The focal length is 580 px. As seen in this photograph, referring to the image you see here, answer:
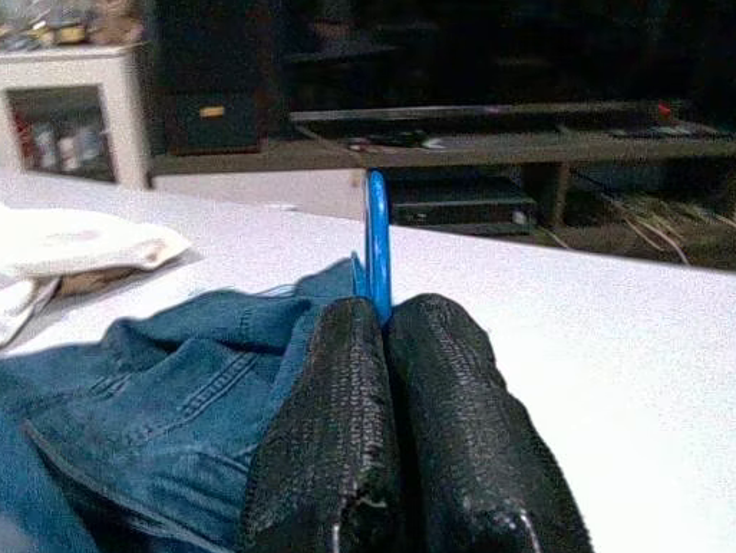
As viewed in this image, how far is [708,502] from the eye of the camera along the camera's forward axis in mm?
316

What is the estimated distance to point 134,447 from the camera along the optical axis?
28.8cm

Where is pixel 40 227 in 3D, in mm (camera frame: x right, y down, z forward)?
(-304, -45, 516)

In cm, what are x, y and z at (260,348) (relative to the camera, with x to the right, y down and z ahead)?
(-7.0, 4.7, 37.1)

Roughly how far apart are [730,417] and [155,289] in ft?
1.592

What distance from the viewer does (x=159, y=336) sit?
1.329 feet

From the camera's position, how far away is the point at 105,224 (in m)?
0.557

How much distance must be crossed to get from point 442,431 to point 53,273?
538 millimetres

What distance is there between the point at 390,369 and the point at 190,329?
0.337m

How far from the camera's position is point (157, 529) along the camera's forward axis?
0.813ft

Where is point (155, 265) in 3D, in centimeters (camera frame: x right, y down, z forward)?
(-22.1, -1.2, 58.5)

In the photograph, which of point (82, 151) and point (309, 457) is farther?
point (82, 151)

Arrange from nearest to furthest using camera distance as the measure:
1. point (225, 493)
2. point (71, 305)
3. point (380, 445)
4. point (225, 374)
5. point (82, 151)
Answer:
point (380, 445) < point (225, 493) < point (225, 374) < point (71, 305) < point (82, 151)

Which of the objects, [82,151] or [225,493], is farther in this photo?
[82,151]

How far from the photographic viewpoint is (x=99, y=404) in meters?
0.323

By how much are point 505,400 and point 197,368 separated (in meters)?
0.310

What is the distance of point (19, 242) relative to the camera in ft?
1.651

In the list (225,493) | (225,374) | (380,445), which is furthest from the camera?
(225,374)

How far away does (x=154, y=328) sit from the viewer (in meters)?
0.414

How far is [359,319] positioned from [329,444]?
0.026 metres

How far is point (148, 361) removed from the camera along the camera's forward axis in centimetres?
39.7

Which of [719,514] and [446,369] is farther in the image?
[719,514]
